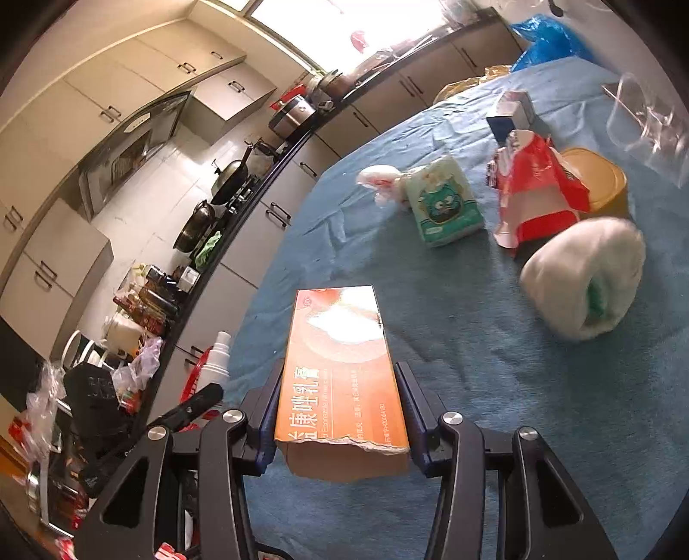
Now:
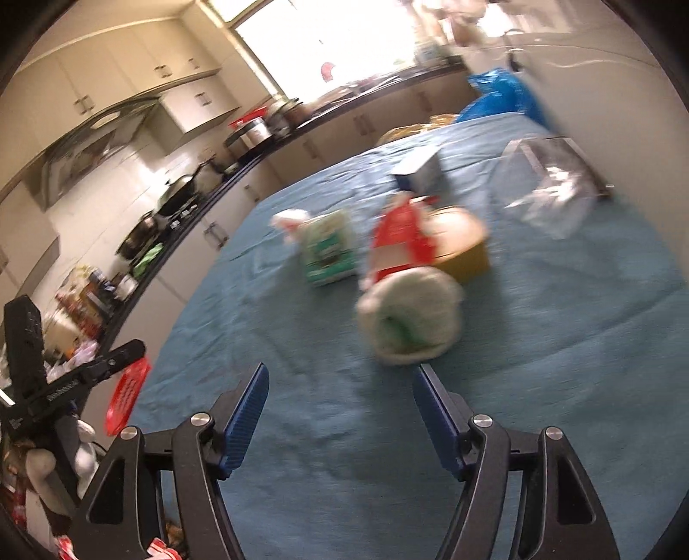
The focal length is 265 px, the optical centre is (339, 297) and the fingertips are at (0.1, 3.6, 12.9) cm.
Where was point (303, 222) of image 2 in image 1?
[398, 175]
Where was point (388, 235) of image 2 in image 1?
[529, 176]
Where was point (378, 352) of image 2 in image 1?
[572, 328]
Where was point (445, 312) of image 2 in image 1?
[638, 273]
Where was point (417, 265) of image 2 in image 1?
[579, 213]
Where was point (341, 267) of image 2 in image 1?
[466, 220]
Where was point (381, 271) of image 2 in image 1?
[526, 222]
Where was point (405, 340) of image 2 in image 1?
[591, 311]
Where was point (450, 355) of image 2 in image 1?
[621, 323]
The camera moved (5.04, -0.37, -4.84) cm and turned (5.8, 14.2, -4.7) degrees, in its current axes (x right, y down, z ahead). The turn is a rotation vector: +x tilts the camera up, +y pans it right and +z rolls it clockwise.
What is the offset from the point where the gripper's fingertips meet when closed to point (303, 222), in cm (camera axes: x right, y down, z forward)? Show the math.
Same point in image 1: (398, 175)
Lens distortion: too large to triangulate
Depth: about 32.9 cm
Right of the camera: about -4.7 cm
Down from the camera: about -9.7 cm
From the fingertips = (right, down, depth) - fingertips = (-4.7, -9.7, 32.9) - (0.1, 3.6, 12.9) = (-4.8, -13.3, 20.0) cm
Is that point where the fingertips would close? no
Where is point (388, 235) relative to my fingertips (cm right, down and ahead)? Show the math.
Same point in image 1: (529, 176)
Lens distortion: too large to triangulate
Depth: about 19.8 cm
Right of the camera: about 3.8 cm
Down from the camera: about -4.8 cm
From the fingertips = (right, down, depth) - fingertips = (3.8, -4.8, 19.8) - (0.1, 3.6, 12.9) = (3.7, -8.4, 6.9) cm
Is that point where the fingertips would close? no
